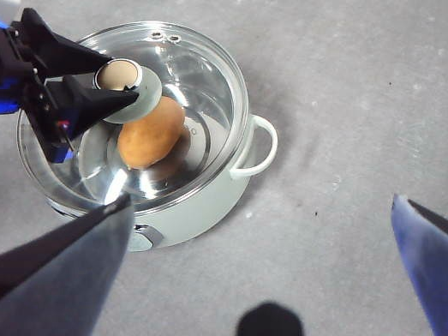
Q1. If a horizontal line swept up the image from its bottom edge, which would it touch first, the lid or the potato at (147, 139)?
A: the lid
B: the potato
A1. B

Q2. If a tag for the gripper must sit beside it facing the potato, should it go on the gripper's left or right side?
A: left
B: right
A2. A

Q3. With y measured downward from the top of the image, whose center has the lower y number, the potato or the lid?
A: the potato
B: the lid
A3. B

Q4. In a list sorted by increasing x-coordinate, would an object exactly at the image centre come before or after the potato?
A: after
B: before
A4. A

